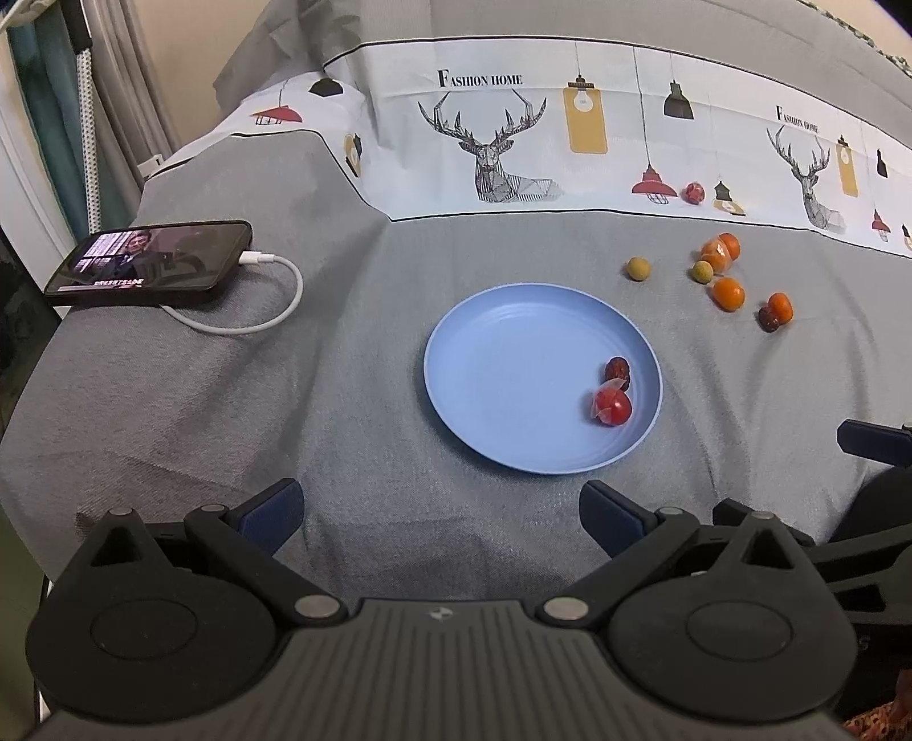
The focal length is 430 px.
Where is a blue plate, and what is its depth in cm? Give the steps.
Position in the image: (514, 361)
Edges: (425, 349), (659, 408)
Size in the image = √((659 − 425)² + (408 − 349)²) = 241 px
Real size ≈ 19.8 cm
Depth = focal length × real size / size in the image = 430 × 19.8 / 241 = 35.3 cm
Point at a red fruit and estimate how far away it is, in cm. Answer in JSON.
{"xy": [613, 407], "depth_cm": 31.0}
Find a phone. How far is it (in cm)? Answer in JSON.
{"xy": [159, 263], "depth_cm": 22.3}
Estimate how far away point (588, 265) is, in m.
0.458
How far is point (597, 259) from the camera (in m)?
0.464
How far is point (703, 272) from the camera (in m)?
0.422
